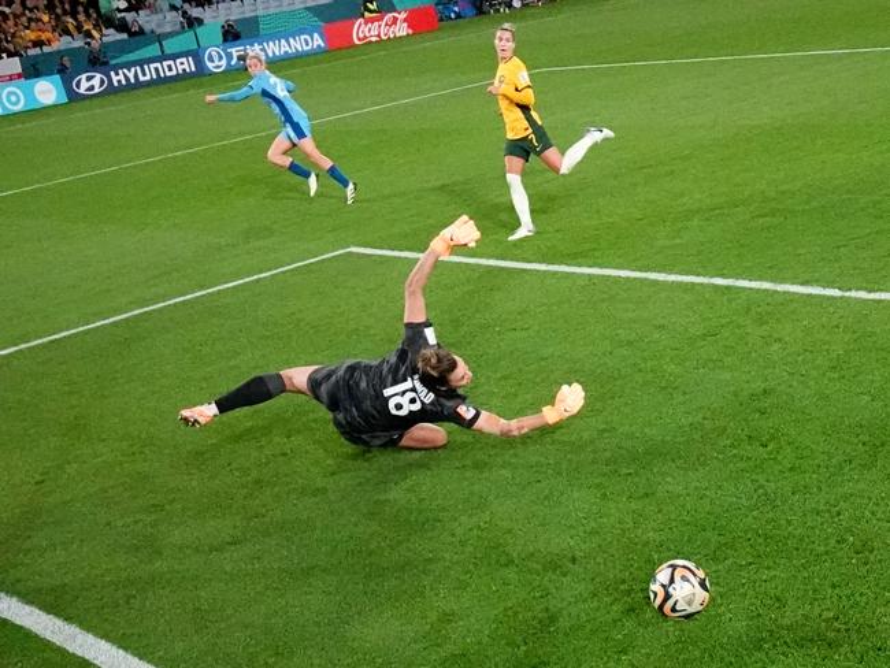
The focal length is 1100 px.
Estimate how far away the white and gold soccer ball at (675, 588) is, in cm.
530.9
